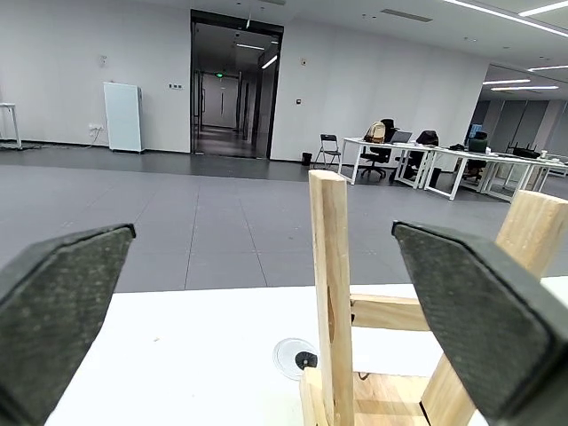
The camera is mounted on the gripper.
I'd like the distance from the camera to the point at [503, 390]. In millimeters, please. Answer: Around 61 mm.
Where along the depth axis is the point at [286, 356], counting from the camera in millimeters? Answer: Looks like 337 mm.
Which is more close to camera, the point at [431, 244] or the point at [148, 349]? Answer: Pretty sure it's the point at [431, 244].
Depth reading at the point at [35, 395] in millimeters? Answer: Its depth is about 63 mm.
